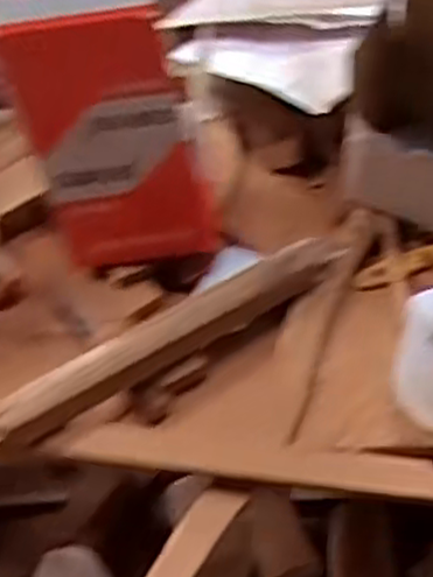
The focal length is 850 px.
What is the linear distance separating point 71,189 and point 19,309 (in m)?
0.12

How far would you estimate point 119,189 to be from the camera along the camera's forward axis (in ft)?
2.27

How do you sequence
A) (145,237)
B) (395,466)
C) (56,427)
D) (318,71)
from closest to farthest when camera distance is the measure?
(395,466) < (56,427) < (145,237) < (318,71)

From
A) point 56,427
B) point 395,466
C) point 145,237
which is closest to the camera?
point 395,466

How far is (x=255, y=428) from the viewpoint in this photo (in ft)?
2.25

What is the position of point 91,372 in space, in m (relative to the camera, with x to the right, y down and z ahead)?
(-0.093, 0.063, 0.644)

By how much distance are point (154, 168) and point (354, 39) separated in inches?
9.39

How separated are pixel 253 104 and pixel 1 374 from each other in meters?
0.34

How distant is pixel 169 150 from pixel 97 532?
0.76 metres

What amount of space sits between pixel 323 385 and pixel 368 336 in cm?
6.4

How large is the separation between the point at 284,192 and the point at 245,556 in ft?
2.09

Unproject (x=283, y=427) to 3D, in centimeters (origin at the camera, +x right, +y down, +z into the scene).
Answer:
(5.4, 11.4, 69.1)

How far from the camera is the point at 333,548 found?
124.9cm

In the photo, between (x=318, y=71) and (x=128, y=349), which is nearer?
(x=128, y=349)

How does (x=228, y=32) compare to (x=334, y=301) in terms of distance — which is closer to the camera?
(x=334, y=301)

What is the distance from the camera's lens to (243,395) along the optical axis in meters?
0.69

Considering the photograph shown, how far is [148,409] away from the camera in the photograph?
659 millimetres

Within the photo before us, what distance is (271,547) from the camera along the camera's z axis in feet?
3.99

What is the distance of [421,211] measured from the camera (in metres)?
0.89

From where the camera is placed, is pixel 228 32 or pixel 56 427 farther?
pixel 228 32

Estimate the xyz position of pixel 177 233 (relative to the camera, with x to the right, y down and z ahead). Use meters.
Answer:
(-0.032, -0.045, 0.722)

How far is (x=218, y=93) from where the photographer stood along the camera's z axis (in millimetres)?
829

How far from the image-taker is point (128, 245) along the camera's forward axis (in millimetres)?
721
